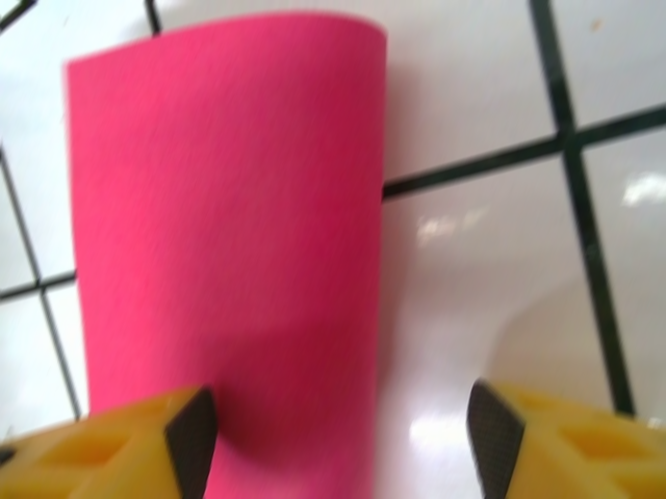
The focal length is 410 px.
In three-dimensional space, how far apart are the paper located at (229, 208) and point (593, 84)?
7.9 cm
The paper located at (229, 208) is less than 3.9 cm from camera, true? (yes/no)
No
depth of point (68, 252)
16.2 cm
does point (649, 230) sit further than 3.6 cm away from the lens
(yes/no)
Yes
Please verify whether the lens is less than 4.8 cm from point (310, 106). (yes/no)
No
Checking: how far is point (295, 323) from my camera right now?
8.7 cm
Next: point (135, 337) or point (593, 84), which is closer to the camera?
Point (593, 84)
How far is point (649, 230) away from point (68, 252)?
18.7 cm
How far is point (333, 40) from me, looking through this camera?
7.9 cm
